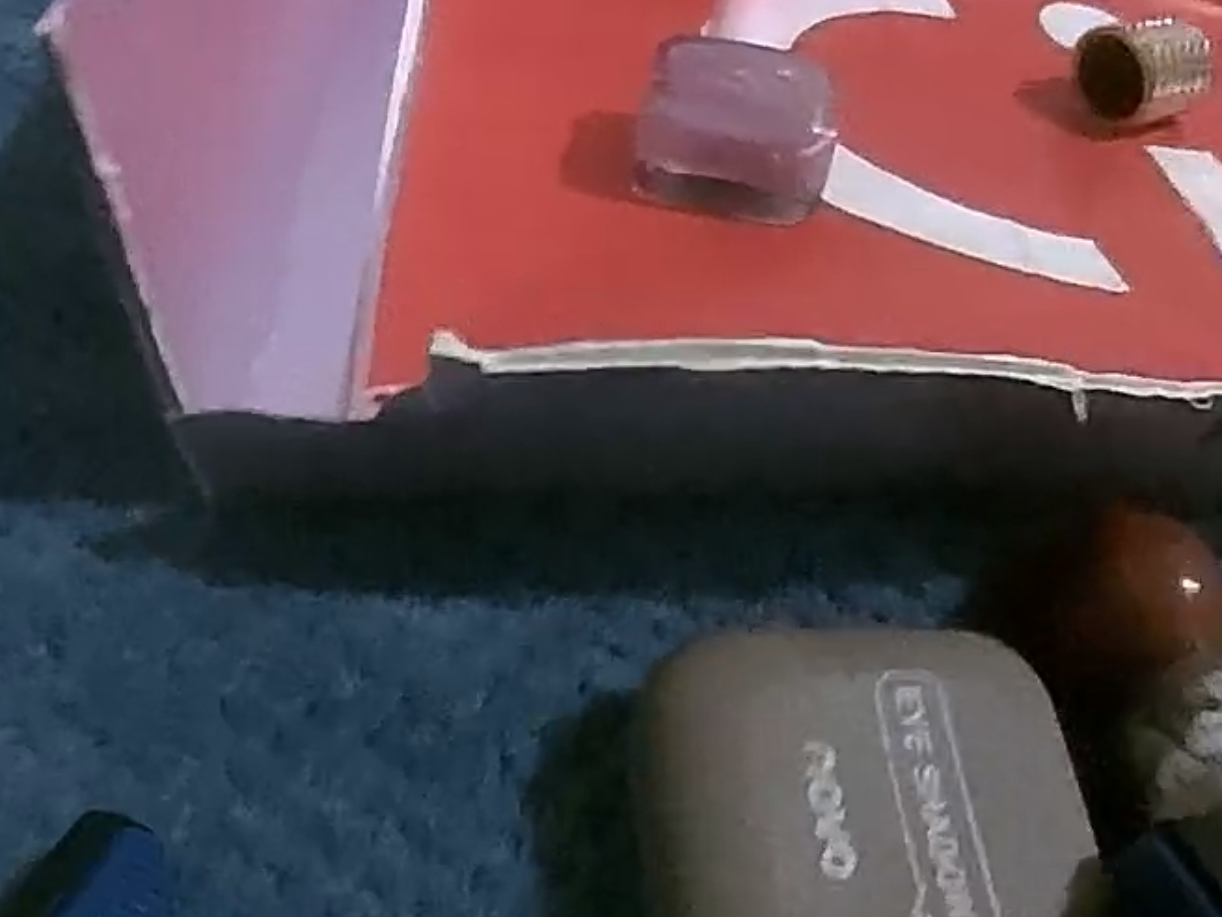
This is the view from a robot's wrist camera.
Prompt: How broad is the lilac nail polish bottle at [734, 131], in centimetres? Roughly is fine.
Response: Around 3 centimetres, I'd say.

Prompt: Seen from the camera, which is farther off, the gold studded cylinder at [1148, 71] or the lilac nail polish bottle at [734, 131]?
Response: I'd go with the gold studded cylinder.

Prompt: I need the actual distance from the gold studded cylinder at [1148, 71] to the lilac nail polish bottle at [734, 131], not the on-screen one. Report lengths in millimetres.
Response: It comes to 119 millimetres.

